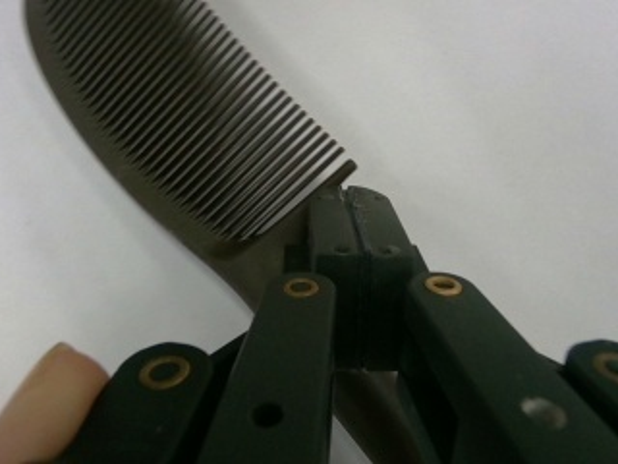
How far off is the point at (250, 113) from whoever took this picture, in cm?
Somewhere near 10.1 centimetres.
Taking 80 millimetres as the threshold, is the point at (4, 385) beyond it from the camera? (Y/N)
Y.
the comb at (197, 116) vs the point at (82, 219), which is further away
My answer is the point at (82, 219).
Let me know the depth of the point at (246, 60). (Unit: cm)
About 12.2 centimetres.
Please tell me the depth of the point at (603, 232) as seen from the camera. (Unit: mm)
Roughly 122 millimetres.
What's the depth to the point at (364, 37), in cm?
Somewhere near 12.9 centimetres.
